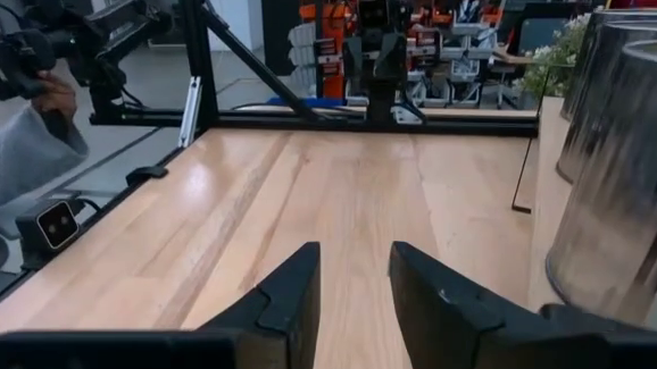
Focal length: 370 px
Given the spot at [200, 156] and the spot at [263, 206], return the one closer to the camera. the spot at [263, 206]
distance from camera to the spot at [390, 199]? around 51.5 cm
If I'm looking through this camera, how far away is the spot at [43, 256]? around 39.1 cm
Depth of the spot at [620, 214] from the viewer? around 12.0 cm
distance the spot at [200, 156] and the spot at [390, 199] around 35.5 cm
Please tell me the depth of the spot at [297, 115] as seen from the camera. around 78.8 cm
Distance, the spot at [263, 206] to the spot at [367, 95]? around 35.5 cm
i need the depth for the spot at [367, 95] around 73.5 cm
